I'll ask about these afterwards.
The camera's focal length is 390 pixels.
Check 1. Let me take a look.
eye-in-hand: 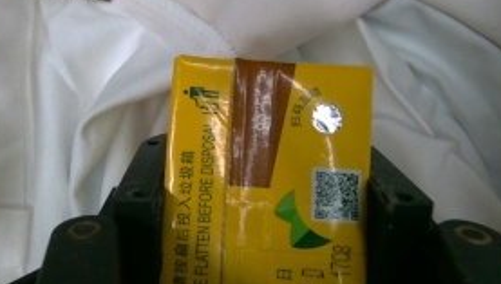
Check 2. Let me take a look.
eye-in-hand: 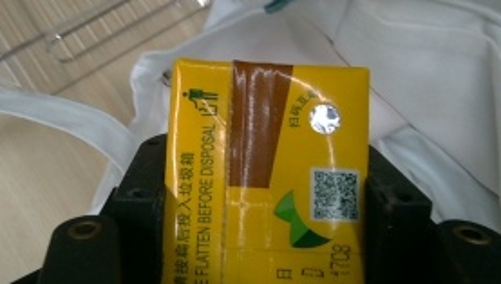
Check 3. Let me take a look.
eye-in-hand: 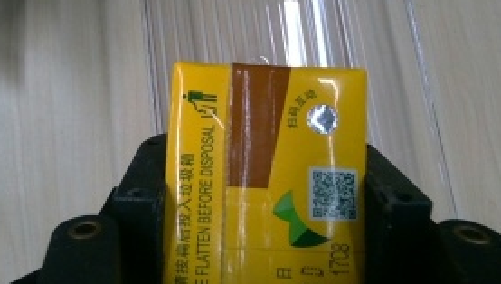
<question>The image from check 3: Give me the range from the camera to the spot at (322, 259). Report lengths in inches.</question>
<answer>Estimated at 3.1 in.</answer>
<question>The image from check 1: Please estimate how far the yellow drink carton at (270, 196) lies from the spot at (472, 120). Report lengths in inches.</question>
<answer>Best guess: 6.0 in.</answer>
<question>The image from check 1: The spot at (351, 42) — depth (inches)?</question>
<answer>7.0 in, roughly.</answer>
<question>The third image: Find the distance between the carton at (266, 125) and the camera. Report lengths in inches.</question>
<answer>3.1 in, roughly.</answer>
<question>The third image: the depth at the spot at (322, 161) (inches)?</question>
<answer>It's 3.2 in away.</answer>
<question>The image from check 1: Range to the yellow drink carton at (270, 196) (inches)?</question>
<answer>Roughly 3.1 in from the viewpoint.</answer>
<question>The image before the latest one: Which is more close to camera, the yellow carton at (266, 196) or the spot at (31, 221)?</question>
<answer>Going with the yellow carton at (266, 196).</answer>
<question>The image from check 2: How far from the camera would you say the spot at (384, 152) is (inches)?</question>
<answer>The camera is 10.0 in from the spot at (384, 152).</answer>
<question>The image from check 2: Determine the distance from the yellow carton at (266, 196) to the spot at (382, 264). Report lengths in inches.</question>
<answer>The distance is about 1.0 in.</answer>
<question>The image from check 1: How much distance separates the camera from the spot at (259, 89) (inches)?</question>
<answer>3.1 in.</answer>
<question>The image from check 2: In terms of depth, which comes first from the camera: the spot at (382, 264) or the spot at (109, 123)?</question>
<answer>Looks like the spot at (382, 264).</answer>
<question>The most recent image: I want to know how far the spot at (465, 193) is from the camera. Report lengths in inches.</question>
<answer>12.0 in, roughly.</answer>
